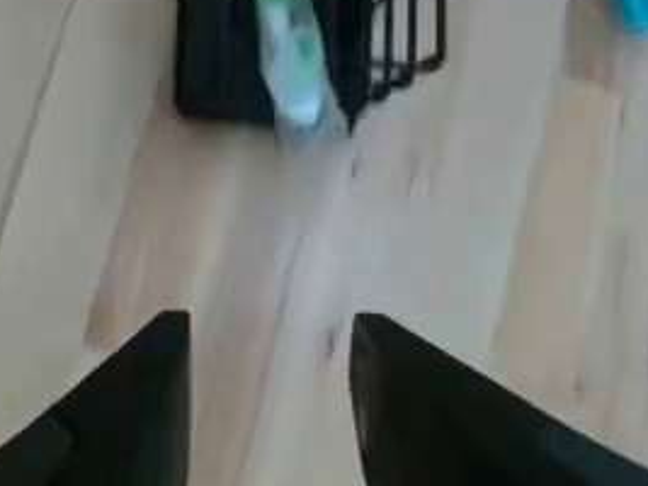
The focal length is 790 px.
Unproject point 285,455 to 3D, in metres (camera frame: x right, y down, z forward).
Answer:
(-0.018, 0.090, 0.340)

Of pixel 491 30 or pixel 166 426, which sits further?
pixel 491 30

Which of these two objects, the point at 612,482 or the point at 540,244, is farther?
the point at 540,244

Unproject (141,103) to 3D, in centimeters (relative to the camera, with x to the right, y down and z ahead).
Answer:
(-7.8, -6.0, 32.9)

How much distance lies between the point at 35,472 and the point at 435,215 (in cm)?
31.5

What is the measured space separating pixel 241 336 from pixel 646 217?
202 millimetres

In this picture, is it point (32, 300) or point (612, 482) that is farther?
point (32, 300)

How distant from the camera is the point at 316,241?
0.35 metres

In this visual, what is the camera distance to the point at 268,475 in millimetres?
337

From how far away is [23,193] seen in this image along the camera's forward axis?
0.31m

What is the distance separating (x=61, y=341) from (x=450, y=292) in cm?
17.2

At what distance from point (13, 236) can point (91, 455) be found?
26.9 centimetres

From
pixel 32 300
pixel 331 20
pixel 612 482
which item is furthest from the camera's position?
pixel 331 20

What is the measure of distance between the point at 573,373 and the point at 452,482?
0.32 m

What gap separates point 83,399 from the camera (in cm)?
7.5

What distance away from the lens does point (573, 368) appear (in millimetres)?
382

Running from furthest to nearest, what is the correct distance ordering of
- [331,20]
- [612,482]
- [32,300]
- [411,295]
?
[411,295]
[331,20]
[32,300]
[612,482]

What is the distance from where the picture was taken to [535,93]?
0.39 m

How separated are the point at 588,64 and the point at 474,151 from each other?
7.4 cm

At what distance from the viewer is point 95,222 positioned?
12.61 inches

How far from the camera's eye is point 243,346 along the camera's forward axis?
13.25 inches

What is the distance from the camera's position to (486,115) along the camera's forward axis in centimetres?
37.7

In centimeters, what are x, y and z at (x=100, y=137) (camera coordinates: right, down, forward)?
(-9.5, -4.5, 32.3)
